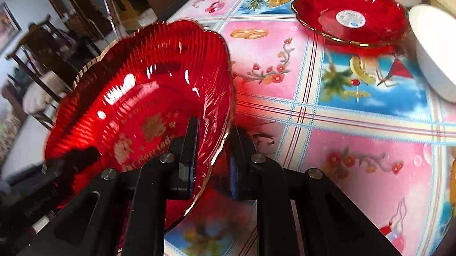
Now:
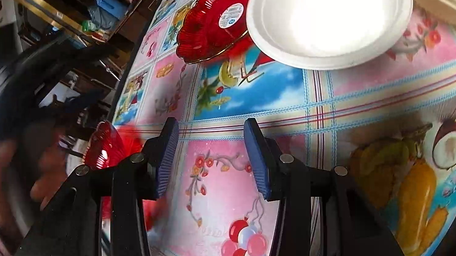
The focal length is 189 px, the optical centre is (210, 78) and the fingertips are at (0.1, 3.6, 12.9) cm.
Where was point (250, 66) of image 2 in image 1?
[385, 73]
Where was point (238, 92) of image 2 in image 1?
[377, 92]
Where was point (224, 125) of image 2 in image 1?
[366, 120]
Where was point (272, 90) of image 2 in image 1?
[408, 101]
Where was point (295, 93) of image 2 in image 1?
[423, 110]
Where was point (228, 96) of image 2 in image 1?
[367, 92]
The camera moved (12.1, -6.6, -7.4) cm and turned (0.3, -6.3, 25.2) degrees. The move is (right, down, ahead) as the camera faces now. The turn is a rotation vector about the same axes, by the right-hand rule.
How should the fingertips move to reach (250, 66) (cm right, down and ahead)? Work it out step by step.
Match in image 1: (385, 73)
Lens distortion: too large to triangulate
Estimated depth ≈ 17.6 cm
Right of the camera = (x − centre x) × depth ÷ focal length = (250 − 210) × 17.6 ÷ 189 = 3.7 cm
Down from the camera = (y − centre y) × depth ÷ focal length = (66 − 78) × 17.6 ÷ 189 = -1.1 cm
From the fingertips = (right, down, depth) − fingertips = (3.7, -1.1, 17.6) − (0.1, 3.6, 12.9) = (3.6, -4.7, 4.7) cm
Would the fingertips close on that exact spot? no
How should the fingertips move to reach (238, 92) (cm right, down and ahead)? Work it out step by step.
Match in image 1: (377, 92)
Lens distortion: too large to triangulate
Estimated depth ≈ 17.2 cm
Right of the camera = (x − centre x) × depth ÷ focal length = (238 − 210) × 17.2 ÷ 189 = 2.5 cm
Down from the camera = (y − centre y) × depth ÷ focal length = (92 − 78) × 17.2 ÷ 189 = 1.3 cm
From the fingertips = (right, down, depth) − fingertips = (2.5, 1.3, 17.2) − (0.1, 3.6, 12.9) = (2.4, -2.3, 4.3) cm
Would the fingertips close on that exact spot? no
